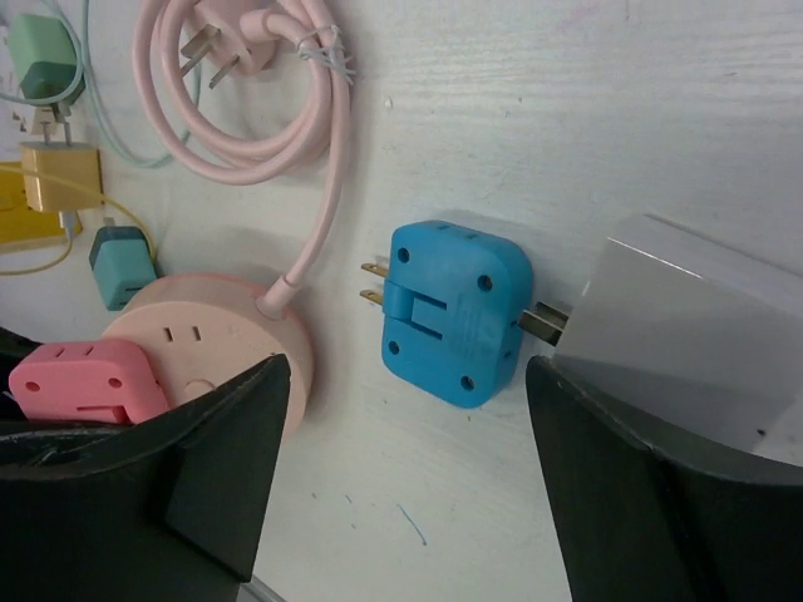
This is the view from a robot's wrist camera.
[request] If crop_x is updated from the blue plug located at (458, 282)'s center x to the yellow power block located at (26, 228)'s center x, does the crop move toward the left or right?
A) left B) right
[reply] A) left
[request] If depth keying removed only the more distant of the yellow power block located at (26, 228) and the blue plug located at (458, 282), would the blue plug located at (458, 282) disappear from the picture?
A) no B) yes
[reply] A) no
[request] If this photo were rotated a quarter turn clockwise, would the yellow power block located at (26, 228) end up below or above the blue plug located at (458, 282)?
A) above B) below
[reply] A) above
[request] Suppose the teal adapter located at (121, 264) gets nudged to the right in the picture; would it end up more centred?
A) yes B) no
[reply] A) yes
